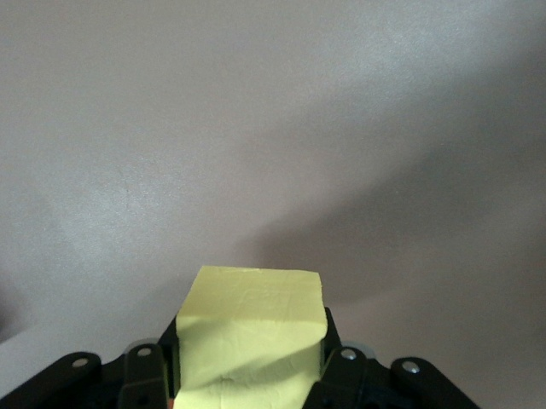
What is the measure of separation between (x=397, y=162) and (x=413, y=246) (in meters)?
0.065

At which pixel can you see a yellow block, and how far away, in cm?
[251, 328], 12.5 cm

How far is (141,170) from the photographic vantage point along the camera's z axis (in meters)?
0.231

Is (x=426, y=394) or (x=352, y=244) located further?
(x=352, y=244)

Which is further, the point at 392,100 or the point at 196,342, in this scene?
the point at 392,100

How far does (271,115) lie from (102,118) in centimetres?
11.6

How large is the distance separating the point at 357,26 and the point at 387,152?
0.088 metres

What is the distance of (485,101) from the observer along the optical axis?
23.5 cm

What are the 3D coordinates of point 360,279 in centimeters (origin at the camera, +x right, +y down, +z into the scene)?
(6.4, 5.3, 24.9)

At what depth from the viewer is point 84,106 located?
22.4cm

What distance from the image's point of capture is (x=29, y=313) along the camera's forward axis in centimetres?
24.1

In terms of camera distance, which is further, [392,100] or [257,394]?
[392,100]

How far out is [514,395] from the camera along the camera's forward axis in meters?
0.268

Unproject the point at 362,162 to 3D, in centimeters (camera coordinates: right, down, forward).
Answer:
(6.2, -3.3, 23.7)

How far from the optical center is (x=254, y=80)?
226mm

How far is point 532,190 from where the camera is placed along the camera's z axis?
0.246 meters

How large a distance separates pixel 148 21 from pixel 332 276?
0.219m

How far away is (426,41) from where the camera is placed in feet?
0.748
